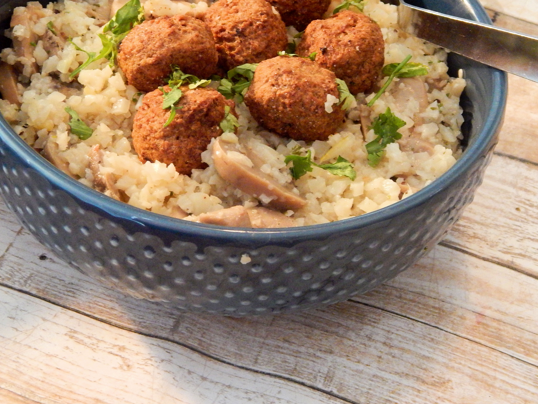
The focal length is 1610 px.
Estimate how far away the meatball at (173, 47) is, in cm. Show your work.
Opposite edges: (117, 63), (214, 40)
True span: about 3.0 cm
Apparent span = sqrt((214 - 117)^2 + (63 - 40)^2) = 100 px
Depth = focal length * true span / apparent span = 1610 * 3.0 / 100 = 48.3 cm
